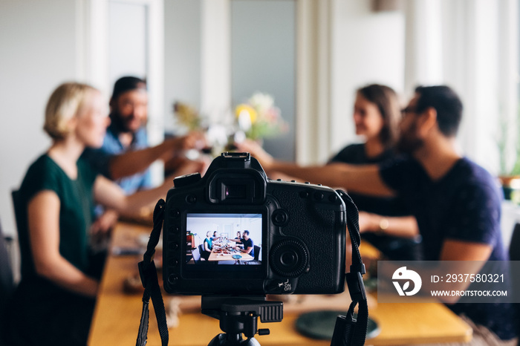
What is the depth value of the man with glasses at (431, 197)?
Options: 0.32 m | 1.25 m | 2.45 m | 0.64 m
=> 2.45 m
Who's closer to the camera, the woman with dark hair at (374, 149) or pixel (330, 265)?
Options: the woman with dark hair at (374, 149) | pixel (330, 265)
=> pixel (330, 265)
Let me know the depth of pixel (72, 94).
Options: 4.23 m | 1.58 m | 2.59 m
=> 2.59 m
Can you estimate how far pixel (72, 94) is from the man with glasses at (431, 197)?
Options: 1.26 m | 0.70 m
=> 1.26 m
